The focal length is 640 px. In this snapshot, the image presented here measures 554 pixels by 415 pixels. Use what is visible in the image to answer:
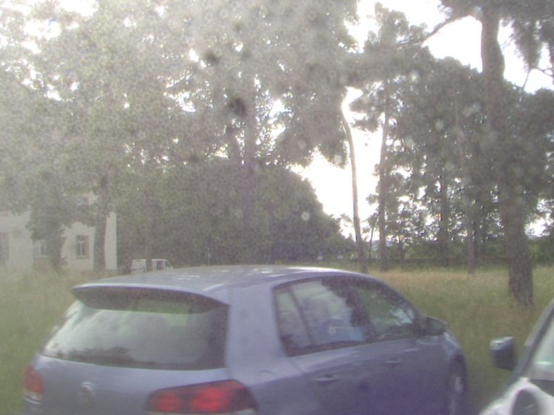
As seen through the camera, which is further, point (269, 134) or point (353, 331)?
point (269, 134)

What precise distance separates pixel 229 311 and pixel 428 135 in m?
52.1

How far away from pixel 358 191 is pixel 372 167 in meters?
15.5

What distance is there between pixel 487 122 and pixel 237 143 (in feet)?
40.1

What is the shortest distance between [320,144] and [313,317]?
6.02 m

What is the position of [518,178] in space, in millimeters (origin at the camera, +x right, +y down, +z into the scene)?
(2897, -330, 7608)

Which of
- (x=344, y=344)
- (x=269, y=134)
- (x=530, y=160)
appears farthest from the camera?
(x=269, y=134)

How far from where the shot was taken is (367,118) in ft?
23.0

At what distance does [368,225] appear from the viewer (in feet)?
177

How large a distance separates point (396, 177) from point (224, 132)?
114ft

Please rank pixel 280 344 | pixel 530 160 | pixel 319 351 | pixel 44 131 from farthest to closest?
pixel 44 131 → pixel 530 160 → pixel 319 351 → pixel 280 344

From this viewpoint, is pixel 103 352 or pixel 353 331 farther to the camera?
pixel 353 331

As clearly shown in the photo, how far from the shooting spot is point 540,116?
765 cm

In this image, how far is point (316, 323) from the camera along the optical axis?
3.94 metres

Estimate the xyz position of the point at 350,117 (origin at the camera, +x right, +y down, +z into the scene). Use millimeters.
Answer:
(789, -896, 6806)

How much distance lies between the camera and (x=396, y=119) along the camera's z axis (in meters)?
7.06

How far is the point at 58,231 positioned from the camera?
30.8 meters

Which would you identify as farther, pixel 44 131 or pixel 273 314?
pixel 44 131

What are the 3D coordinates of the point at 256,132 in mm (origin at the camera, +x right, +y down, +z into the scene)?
(-680, -2485, 22968)

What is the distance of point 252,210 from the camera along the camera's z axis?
22641 millimetres

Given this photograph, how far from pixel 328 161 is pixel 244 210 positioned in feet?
11.7

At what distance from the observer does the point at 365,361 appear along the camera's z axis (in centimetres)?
392

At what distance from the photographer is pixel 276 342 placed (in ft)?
11.0
